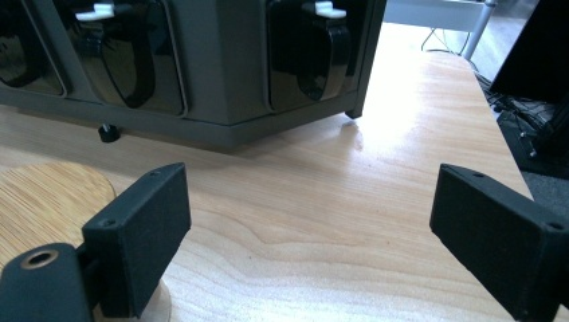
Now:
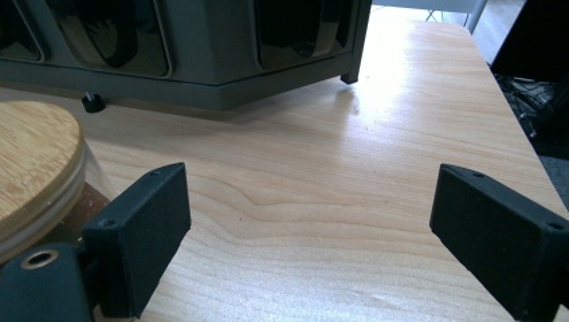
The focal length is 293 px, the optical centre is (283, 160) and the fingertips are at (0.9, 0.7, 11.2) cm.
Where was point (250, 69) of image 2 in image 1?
[260, 109]
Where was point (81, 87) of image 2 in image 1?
[98, 119]
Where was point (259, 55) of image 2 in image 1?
[270, 98]
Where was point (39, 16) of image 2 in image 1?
[64, 56]
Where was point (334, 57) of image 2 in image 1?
[341, 96]
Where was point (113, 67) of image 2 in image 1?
[131, 108]
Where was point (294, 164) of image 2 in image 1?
[300, 201]
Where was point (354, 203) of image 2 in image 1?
[358, 243]
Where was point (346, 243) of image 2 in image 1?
[349, 284]
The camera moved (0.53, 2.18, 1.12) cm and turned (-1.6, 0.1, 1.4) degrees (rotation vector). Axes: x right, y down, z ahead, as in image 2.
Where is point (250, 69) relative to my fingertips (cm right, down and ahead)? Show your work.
Match in image 1: (260, 109)
Lens distortion: small
Corrected for the turn = (260, 109) rotated by (1.6, -0.1, -1.4) degrees = (258, 101)
Parallax in y = 101 - 69 = 32 px
Pixels from centre = 101 - 160 = -59 px
Depth = (focal length * move down - pixels from centre * move ahead) / parallax = (293 * 2.18 - (-59) * 1.12) / 32 = (638.74 - (-66.08)) / 32 = 704.82 / 32 = 22.0 cm
Right of the camera = (x - centre x) * depth / focal length = (250 - 283) * 22.0 / 293 = -2.5 cm
Down from the camera = (y - centre y) * depth / focal length = (69 - 160) * 22.0 / 293 = -6.8 cm
From the fingertips = (right, down, depth) - fingertips = (-2.5, -6.8, 22.0) - (0.9, 0.7, 11.2) = (-3.4, -7.5, 10.8) cm
Between the fingers? no
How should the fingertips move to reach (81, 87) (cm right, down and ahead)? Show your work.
Match in image 1: (98, 119)
Lens distortion: small
Corrected for the turn = (98, 119) rotated by (1.6, -0.1, -1.4) degrees = (95, 115)
Parallax in y = 115 - 87 = 28 px
Pixels from centre = 115 - 160 = -45 px
Depth = (focal length * move down - pixels from centre * move ahead) / parallax = (293 * 2.18 - (-45) * 1.12) / 28 = (638.74 - (-50.4)) / 28 = 689.14 / 28 = 24.6 cm
Right of the camera: about -17.2 cm
Down from the camera: about -6.2 cm
From the fingertips = (right, down, depth) - fingertips = (-17.2, -6.2, 24.6) - (0.9, 0.7, 11.2) = (-18.1, -6.9, 13.4) cm
Between the fingers? no
